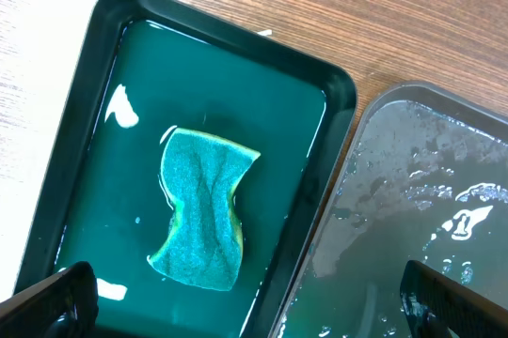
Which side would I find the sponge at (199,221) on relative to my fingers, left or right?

Left.

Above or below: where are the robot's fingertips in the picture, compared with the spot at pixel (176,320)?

Above.

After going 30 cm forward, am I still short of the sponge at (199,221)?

No.

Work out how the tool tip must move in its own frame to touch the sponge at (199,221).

3.7 cm left; 6.2 cm down; 11.7 cm forward.

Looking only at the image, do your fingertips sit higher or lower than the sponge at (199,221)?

Lower.

